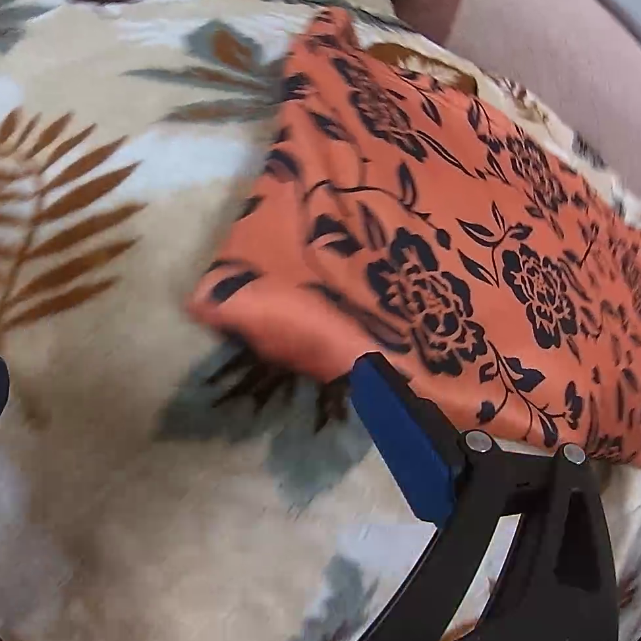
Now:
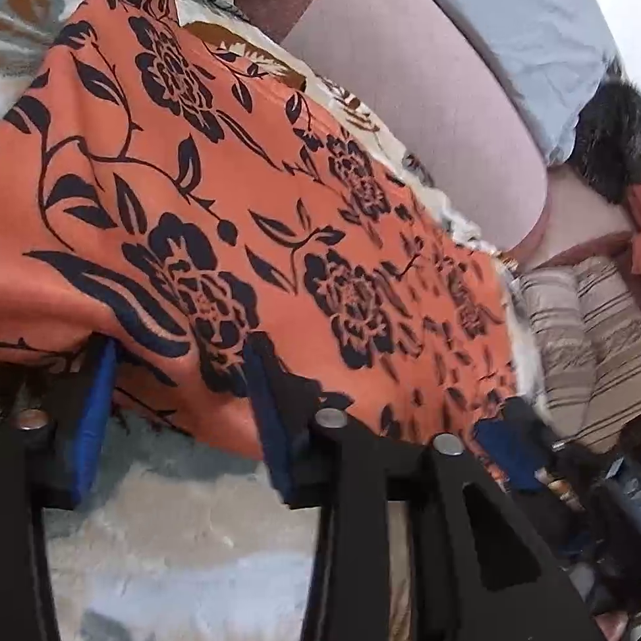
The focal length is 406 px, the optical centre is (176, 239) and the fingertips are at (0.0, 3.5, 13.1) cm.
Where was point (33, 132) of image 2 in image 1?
[289, 180]
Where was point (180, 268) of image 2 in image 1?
[414, 271]
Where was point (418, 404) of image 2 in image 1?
[596, 382]
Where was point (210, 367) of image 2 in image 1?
[430, 358]
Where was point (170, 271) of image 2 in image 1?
[406, 276]
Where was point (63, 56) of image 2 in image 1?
[296, 109]
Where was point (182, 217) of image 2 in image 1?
[410, 230]
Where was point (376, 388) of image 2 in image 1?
[563, 366]
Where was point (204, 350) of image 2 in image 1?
[426, 344]
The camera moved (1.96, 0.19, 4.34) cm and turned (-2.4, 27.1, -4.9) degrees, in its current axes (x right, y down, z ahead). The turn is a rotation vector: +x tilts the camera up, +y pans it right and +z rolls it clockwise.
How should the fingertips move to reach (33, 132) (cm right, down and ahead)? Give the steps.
In image 1: (289, 180)
Lens distortion: too large to triangulate
Estimated depth ≈ 12.2 cm
Right of the camera ≈ -4.6 cm
Down from the camera ≈ -3.5 cm
From the fingertips = (right, down, depth) - fingertips = (-4.6, -3.5, 12.2) - (0.0, 3.5, 13.1) = (-4.6, -7.0, -0.9) cm
Between the fingers? no
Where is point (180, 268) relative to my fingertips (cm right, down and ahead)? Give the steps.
In image 1: (414, 271)
Lens distortion: too large to triangulate
Estimated depth ≈ 15.3 cm
Right of the camera = (x - centre x) * depth / focal length = (180 - 176) * 15.3 / 406 = 0.2 cm
Down from the camera = (y - centre y) * depth / focal length = (268 - 239) * 15.3 / 406 = 1.1 cm
From the fingertips = (right, down, depth) - fingertips = (0.2, 1.1, 15.3) - (0.0, 3.5, 13.1) = (0.2, -2.4, 2.2) cm
Between the fingers? no
